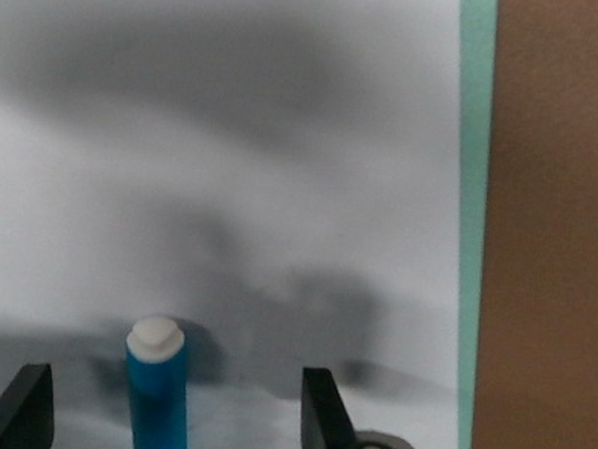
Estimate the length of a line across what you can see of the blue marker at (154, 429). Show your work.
Physical size ≈ 1.5 cm
Opposite edges: (132, 430), (186, 429)
Apparent size = sqrt((186 - 132)^2 + (430 - 429)^2) = 54 px
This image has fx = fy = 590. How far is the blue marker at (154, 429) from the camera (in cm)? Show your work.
Depth = focal length * physical size / apparent size = 590 * 1.5 / 54 = 16.4 cm
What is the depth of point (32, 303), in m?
0.161
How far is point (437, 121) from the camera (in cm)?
14.1
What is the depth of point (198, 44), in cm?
13.6
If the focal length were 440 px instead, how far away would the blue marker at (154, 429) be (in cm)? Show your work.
Depth = focal length * physical size / apparent size = 440 * 1.5 / 54 = 12.2 cm
